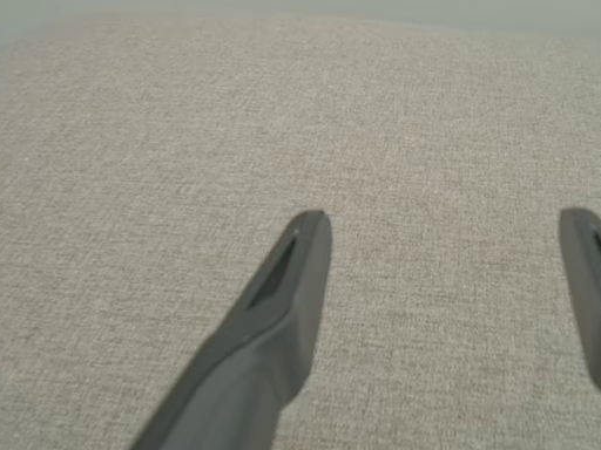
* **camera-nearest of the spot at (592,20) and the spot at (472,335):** The spot at (472,335).
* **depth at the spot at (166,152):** 28.4 cm.
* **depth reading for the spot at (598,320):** 7.4 cm.
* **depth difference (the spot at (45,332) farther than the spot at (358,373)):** 3.2 cm.
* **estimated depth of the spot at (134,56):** 37.7 cm.
